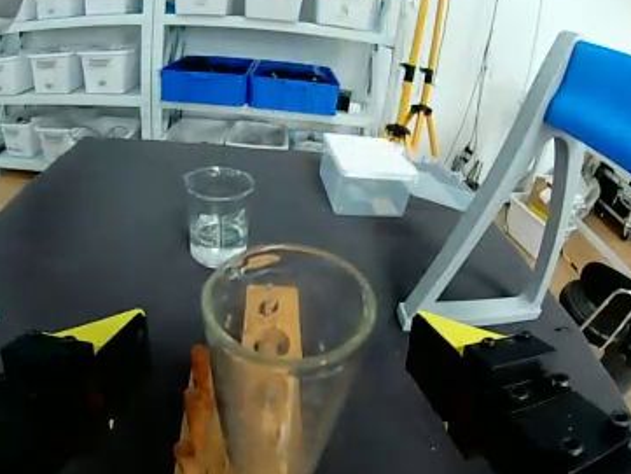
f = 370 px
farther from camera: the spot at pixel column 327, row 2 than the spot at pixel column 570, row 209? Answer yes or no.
yes

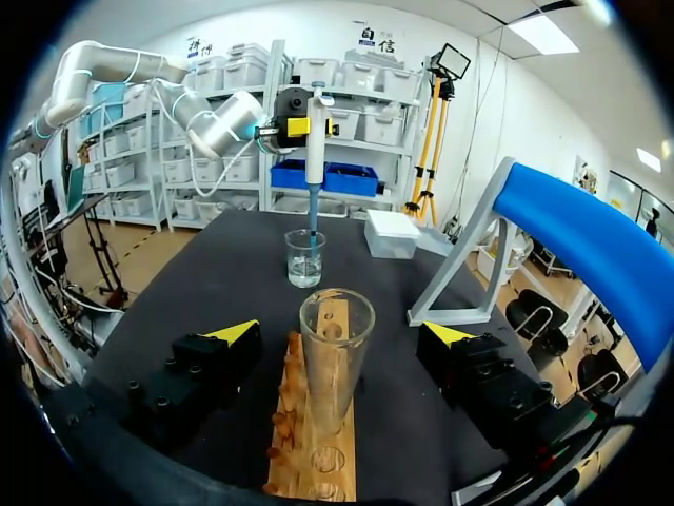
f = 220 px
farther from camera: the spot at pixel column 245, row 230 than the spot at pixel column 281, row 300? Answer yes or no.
yes

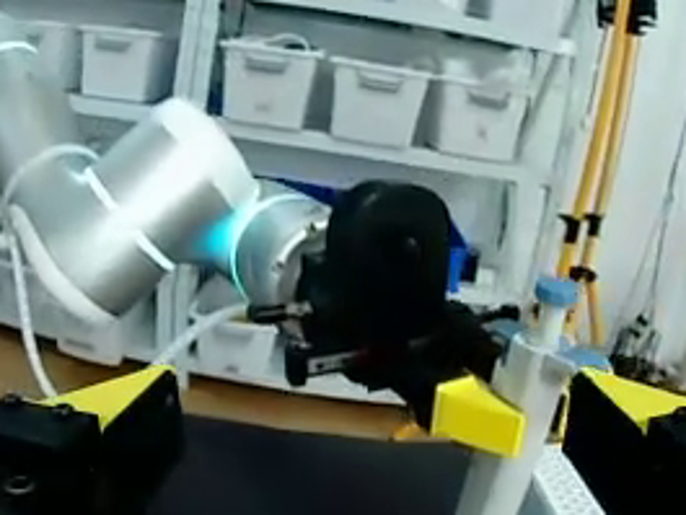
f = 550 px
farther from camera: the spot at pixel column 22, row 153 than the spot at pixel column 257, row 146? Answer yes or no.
no

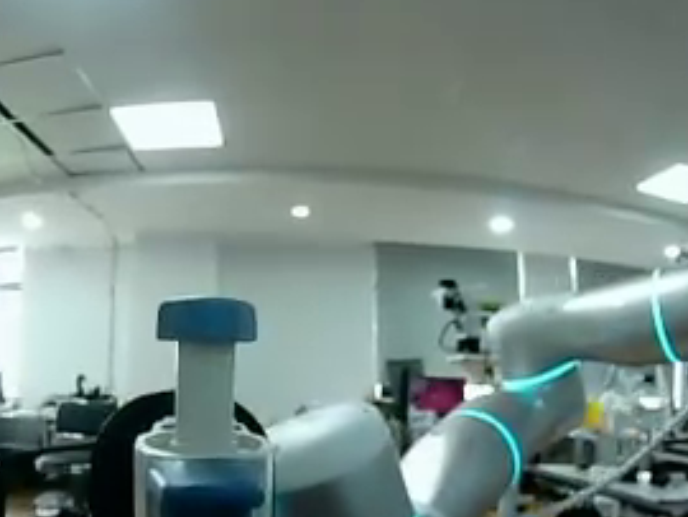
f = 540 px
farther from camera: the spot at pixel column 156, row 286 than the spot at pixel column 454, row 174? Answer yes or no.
yes

